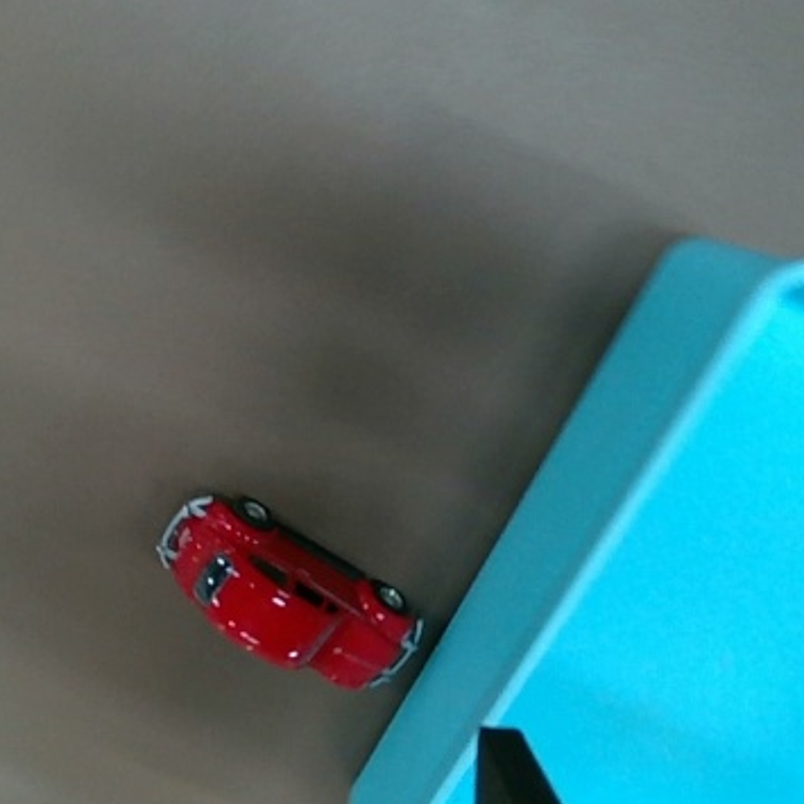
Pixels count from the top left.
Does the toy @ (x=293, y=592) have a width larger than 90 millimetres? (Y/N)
N
